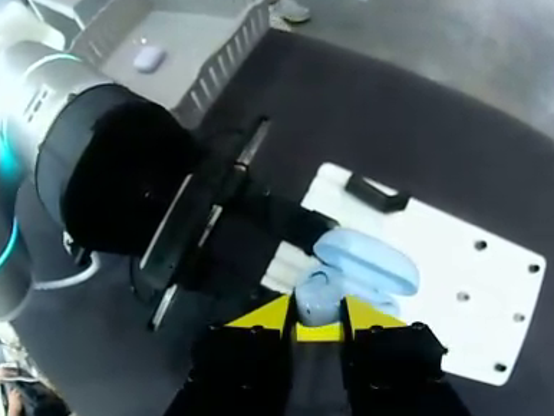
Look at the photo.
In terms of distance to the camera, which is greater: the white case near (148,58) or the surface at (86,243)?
The white case near (148,58).

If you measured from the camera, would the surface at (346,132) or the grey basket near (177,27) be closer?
The surface at (346,132).

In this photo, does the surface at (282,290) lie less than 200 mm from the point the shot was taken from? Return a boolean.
False

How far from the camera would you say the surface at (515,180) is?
283 mm.

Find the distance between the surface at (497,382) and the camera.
223 mm.

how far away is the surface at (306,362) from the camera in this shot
280 mm.

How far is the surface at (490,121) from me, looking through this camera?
310 mm.

